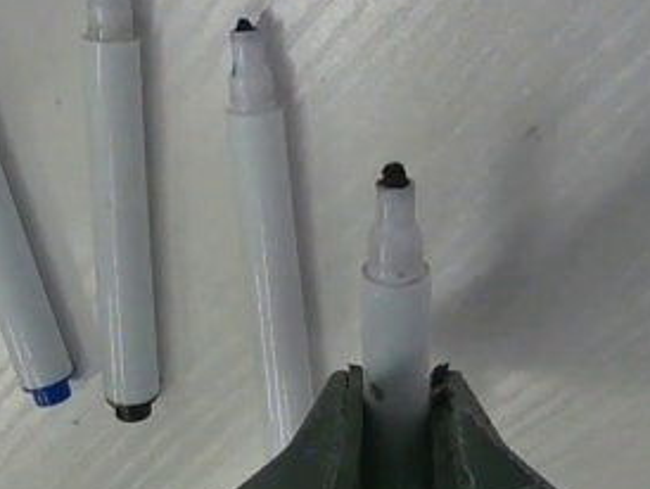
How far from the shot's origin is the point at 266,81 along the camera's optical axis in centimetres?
14.6

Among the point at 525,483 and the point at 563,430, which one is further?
the point at 563,430

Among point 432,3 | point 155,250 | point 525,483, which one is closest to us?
point 525,483

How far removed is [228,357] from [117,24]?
0.061m

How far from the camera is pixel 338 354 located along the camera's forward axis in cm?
16.3

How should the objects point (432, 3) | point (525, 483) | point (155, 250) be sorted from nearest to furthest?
point (525, 483) → point (432, 3) → point (155, 250)

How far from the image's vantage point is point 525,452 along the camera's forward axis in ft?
0.518

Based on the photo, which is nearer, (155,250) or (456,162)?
(456,162)

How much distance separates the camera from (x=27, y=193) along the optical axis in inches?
6.79

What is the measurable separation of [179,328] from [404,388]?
58 millimetres

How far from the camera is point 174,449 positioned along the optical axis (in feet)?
0.606

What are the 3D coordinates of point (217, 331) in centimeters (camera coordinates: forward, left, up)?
(17.0, 1.9, -1.6)

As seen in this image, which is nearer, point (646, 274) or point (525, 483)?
point (525, 483)

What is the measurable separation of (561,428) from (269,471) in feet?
0.233

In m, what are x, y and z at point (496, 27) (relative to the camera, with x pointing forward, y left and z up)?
(0.134, -0.025, 0.031)

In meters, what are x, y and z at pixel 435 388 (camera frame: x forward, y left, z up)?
(0.136, -0.016, -0.021)

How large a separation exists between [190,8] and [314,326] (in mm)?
56

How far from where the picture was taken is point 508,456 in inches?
4.01

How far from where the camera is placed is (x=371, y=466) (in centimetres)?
13.2

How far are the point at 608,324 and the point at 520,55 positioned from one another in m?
0.045

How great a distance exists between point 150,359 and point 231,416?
1.9 centimetres

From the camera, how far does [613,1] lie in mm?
127

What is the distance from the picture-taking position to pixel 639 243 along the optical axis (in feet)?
0.453
